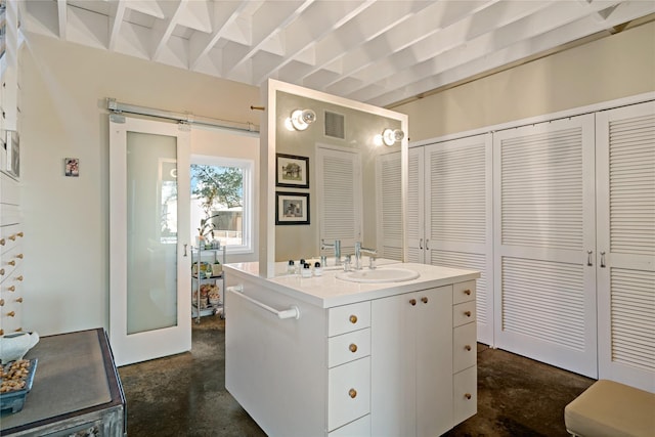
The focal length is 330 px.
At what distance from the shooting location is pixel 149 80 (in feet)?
9.99

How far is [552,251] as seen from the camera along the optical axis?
2.85 metres

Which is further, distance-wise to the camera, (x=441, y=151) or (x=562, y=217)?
(x=441, y=151)

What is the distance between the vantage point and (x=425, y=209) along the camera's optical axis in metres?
3.79

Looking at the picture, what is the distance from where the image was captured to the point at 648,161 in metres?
2.37

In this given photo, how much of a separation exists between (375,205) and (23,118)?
2.71 metres

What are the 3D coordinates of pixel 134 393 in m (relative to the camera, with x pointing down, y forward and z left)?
(1.27, 2.43, 1.40)

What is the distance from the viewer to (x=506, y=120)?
10.3ft

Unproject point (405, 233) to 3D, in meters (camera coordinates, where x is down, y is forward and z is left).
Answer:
(0.12, 2.69, -0.63)

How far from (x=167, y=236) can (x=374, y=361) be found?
2375 millimetres

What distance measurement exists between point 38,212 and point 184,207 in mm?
1064

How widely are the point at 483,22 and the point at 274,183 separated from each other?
6.56ft

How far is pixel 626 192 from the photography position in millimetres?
2457

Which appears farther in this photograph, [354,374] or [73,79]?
[73,79]

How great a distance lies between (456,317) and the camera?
201 cm

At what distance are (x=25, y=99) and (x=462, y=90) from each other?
3.84m

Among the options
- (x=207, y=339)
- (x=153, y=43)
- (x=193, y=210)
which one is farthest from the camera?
(x=193, y=210)

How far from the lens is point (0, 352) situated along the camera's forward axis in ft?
3.89

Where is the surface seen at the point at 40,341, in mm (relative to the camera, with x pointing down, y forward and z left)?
(530, 1443, 1238)

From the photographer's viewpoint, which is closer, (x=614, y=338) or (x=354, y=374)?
(x=354, y=374)

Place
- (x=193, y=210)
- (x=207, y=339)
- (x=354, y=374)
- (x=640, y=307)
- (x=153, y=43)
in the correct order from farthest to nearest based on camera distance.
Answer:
(x=193, y=210) → (x=207, y=339) → (x=153, y=43) → (x=640, y=307) → (x=354, y=374)

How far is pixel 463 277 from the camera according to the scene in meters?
2.05

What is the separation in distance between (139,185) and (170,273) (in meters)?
0.86
